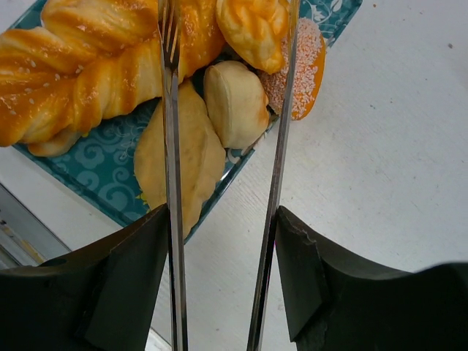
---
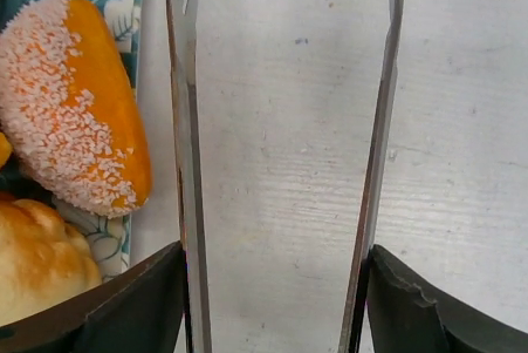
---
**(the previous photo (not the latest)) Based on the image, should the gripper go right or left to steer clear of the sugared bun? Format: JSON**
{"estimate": "left"}

